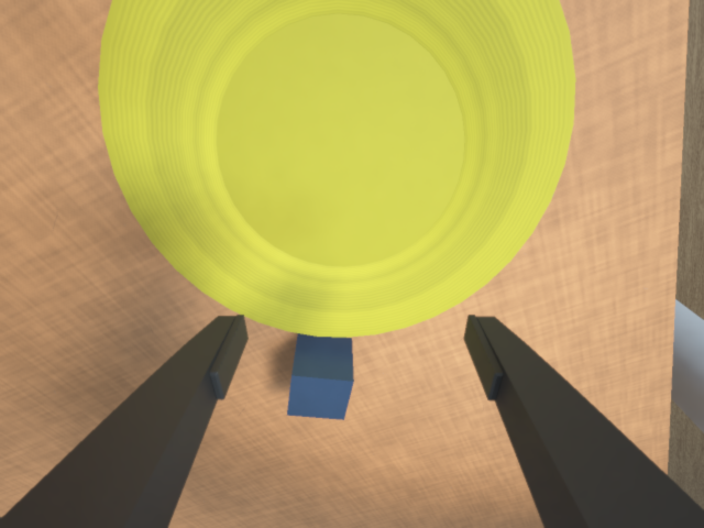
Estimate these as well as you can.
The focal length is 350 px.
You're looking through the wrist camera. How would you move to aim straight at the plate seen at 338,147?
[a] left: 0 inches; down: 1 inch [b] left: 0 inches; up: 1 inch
b

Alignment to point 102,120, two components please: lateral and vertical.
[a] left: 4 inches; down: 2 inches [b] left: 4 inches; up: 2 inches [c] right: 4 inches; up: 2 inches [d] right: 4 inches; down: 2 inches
b

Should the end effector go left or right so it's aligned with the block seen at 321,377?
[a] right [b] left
b

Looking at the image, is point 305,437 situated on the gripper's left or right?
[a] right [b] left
b

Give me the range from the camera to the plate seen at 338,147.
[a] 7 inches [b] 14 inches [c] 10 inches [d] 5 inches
a

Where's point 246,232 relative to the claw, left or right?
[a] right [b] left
b

